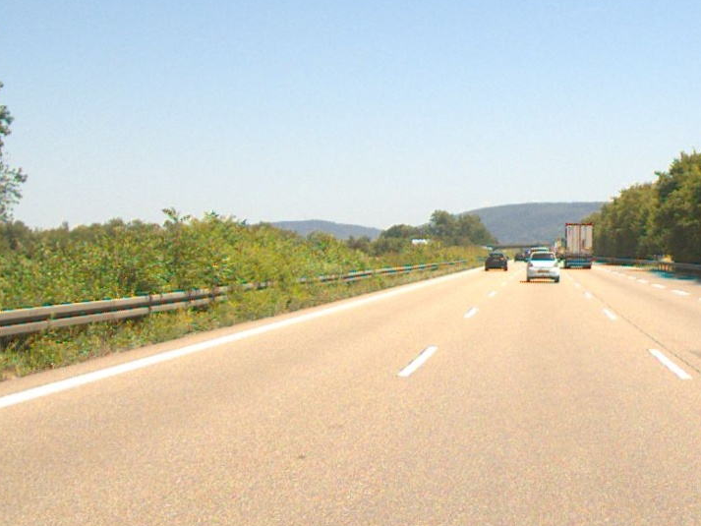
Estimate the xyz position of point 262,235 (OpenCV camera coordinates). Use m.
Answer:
(-2.44, -0.75, 45.73)

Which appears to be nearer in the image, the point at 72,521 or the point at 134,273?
the point at 72,521

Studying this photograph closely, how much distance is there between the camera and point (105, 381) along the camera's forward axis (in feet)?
61.3

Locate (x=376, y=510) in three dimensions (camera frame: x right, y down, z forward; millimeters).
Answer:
(154, 1379, 9377)

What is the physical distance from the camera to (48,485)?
10563 mm

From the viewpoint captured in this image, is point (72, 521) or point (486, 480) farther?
point (486, 480)

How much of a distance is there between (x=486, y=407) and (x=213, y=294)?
61.5 ft

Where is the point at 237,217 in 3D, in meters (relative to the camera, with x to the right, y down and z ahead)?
(-2.89, -1.12, 42.03)

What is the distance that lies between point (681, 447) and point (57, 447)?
15.7ft

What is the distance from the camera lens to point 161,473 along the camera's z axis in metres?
11.1

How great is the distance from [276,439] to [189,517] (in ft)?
12.3

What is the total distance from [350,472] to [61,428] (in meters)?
3.85

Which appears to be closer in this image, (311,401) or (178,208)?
(311,401)

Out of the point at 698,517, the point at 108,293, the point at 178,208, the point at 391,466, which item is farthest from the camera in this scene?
the point at 178,208

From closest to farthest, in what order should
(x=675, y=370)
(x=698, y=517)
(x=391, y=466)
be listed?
(x=698, y=517) → (x=391, y=466) → (x=675, y=370)

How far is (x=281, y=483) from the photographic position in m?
10.5

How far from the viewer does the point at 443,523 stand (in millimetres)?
8898

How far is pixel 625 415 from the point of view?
14.6m

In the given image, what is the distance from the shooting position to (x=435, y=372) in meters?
20.0

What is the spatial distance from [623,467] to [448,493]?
1714 millimetres

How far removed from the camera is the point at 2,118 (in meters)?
80.6

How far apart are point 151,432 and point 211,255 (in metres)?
21.6

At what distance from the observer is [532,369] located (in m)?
20.2
